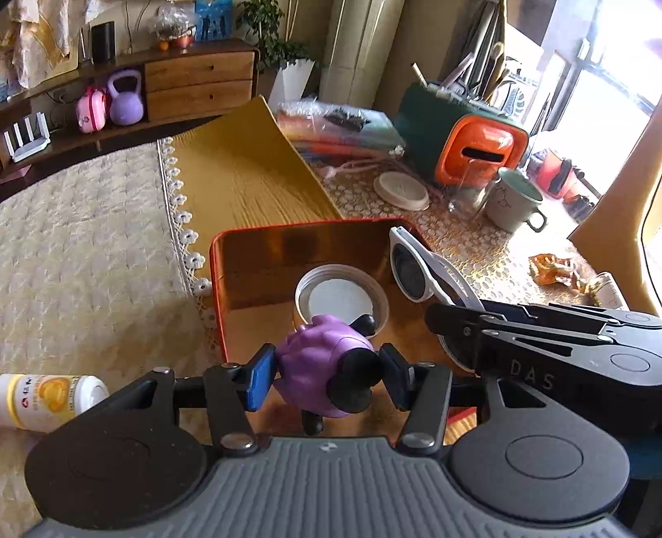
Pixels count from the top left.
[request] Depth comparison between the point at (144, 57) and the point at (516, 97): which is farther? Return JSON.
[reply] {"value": "point at (516, 97)"}
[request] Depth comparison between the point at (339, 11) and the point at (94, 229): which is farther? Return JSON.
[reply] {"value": "point at (339, 11)"}
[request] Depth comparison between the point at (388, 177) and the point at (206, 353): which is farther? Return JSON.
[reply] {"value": "point at (388, 177)"}
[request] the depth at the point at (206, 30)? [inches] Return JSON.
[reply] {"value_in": 44.3}
